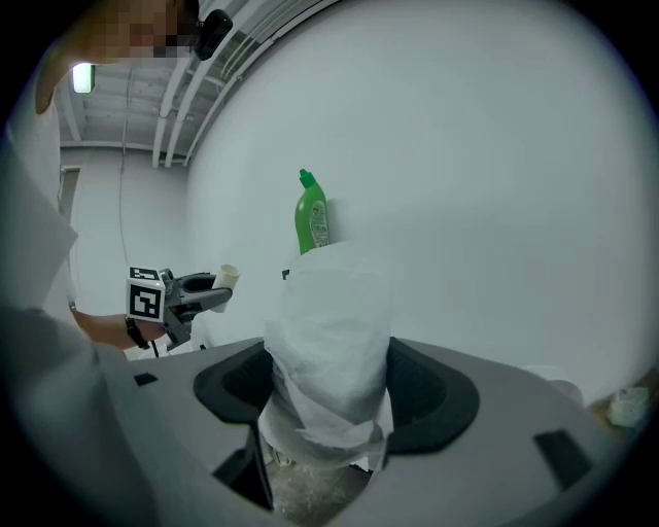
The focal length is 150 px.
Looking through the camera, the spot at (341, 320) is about 7.2 cm away.
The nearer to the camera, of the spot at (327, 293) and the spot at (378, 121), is the spot at (327, 293).
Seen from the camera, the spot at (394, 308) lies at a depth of 30.7 cm.
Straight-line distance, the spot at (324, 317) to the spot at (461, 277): 28.7 cm.
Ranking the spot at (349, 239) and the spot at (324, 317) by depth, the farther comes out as the spot at (349, 239).
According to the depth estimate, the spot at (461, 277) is 23.2 cm from the camera.
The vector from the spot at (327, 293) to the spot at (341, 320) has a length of 1.5 cm.
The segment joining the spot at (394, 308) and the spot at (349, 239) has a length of 18.2 cm.
